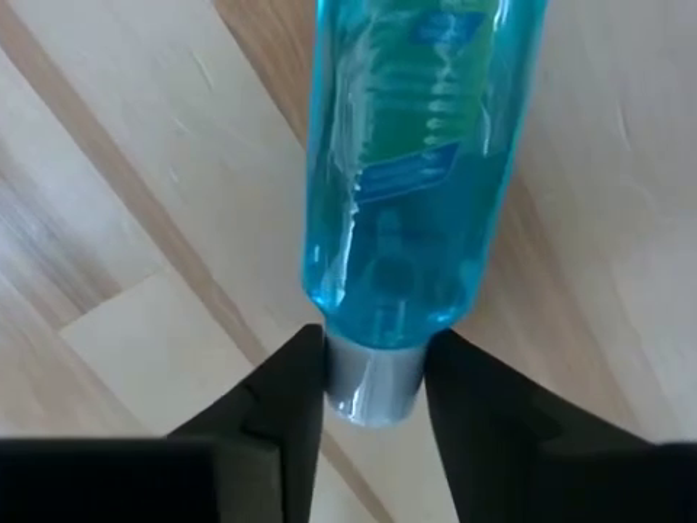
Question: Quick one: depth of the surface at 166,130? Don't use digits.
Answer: ten centimetres

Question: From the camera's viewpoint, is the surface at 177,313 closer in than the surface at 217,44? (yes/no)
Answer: no

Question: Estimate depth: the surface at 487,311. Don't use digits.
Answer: eleven centimetres

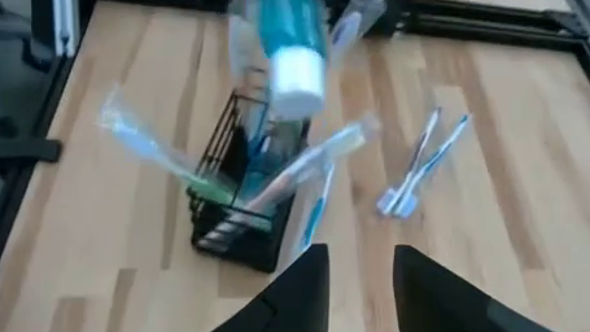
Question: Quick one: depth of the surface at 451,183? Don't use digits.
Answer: forty-eight centimetres

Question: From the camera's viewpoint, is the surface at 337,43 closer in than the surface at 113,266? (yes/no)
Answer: yes

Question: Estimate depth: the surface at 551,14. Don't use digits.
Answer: sixty-eight centimetres

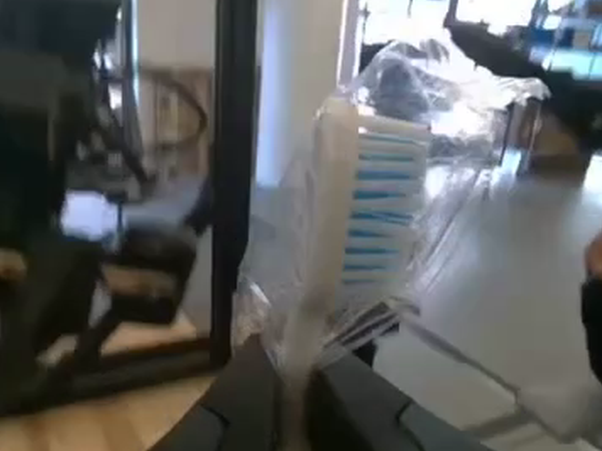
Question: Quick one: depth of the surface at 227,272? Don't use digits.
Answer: sixty-six centimetres

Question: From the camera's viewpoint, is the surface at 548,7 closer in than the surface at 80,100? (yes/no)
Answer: no

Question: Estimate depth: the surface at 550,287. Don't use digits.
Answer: three hundred thirty-two centimetres

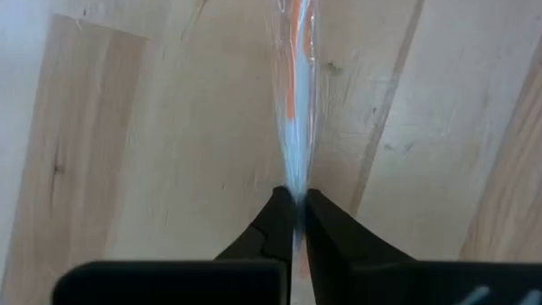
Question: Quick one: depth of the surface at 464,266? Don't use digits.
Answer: four centimetres

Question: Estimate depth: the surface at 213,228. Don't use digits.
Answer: twelve centimetres

